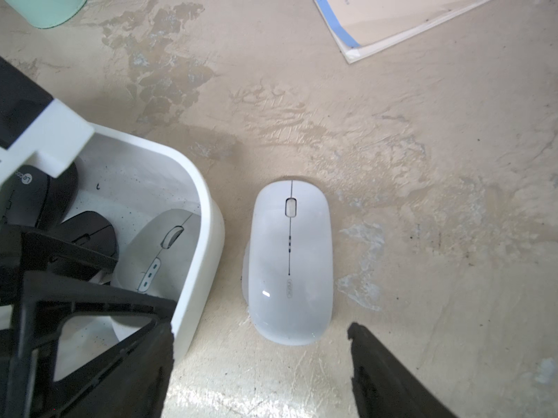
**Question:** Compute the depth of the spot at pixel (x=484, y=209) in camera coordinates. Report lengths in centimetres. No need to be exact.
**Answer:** 18 cm

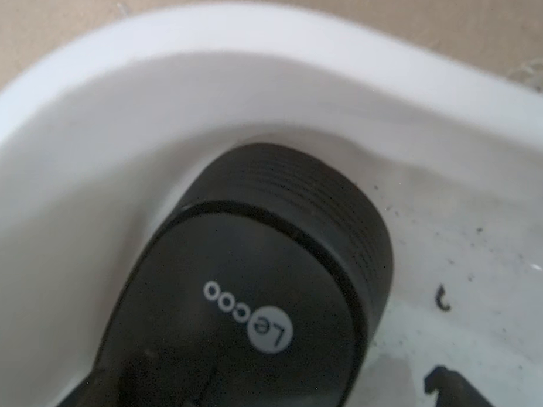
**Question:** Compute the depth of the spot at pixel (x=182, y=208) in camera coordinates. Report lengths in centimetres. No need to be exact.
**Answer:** 9 cm

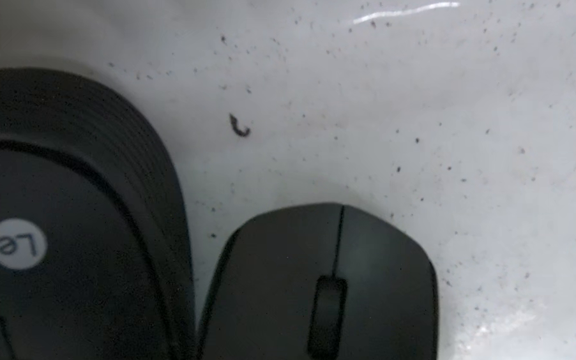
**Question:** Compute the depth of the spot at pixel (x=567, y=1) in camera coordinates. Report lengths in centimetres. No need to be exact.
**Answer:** 10 cm

